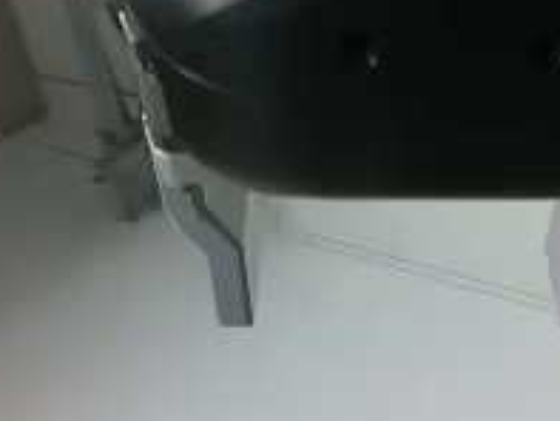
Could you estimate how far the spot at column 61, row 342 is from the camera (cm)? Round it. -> I'd say 172 cm.
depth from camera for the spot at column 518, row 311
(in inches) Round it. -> About 63 in.
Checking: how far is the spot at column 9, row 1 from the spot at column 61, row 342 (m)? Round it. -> They're about 1.20 m apart.
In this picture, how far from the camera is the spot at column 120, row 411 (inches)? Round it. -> The camera is 60 in from the spot at column 120, row 411.
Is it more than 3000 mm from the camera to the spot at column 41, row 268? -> No.
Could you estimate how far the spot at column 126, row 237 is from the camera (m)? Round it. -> The spot at column 126, row 237 sits about 2.04 m away.
